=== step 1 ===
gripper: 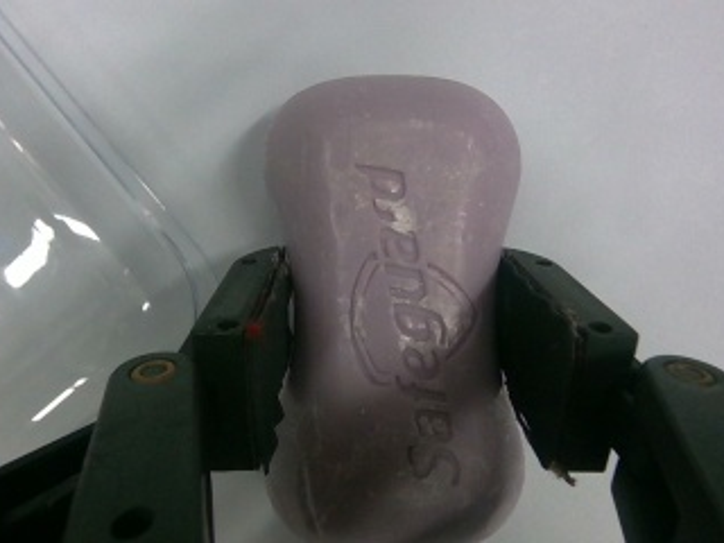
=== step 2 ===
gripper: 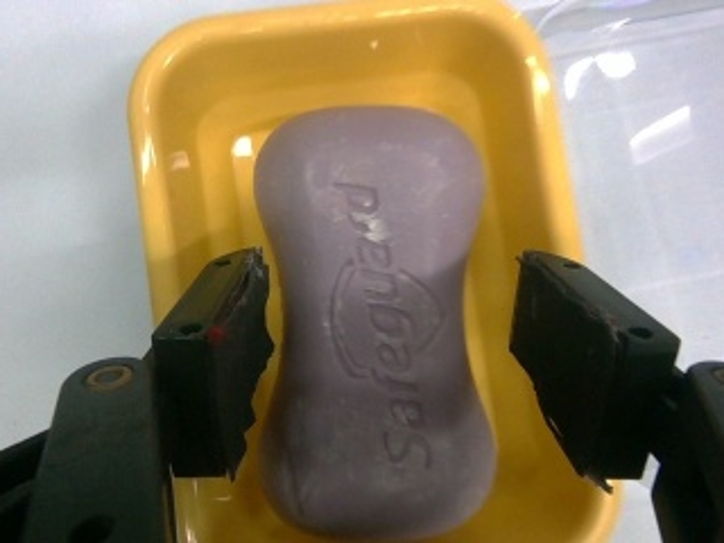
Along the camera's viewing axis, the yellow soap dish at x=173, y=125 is 10.7 cm out.
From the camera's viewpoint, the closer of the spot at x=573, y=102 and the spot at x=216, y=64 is the spot at x=216, y=64.
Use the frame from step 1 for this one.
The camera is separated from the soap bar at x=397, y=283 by 8.1 cm.
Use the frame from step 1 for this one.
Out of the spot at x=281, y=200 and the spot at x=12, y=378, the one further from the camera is the spot at x=12, y=378.
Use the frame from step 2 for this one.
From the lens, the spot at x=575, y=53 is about 14.7 cm away.
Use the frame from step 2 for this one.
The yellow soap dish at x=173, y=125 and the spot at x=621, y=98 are 12.6 cm apart.
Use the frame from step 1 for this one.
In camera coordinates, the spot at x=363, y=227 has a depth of 8.2 cm.
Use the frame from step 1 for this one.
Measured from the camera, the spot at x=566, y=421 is 7.2 cm away.
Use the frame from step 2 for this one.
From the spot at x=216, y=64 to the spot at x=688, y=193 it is 13.7 cm.
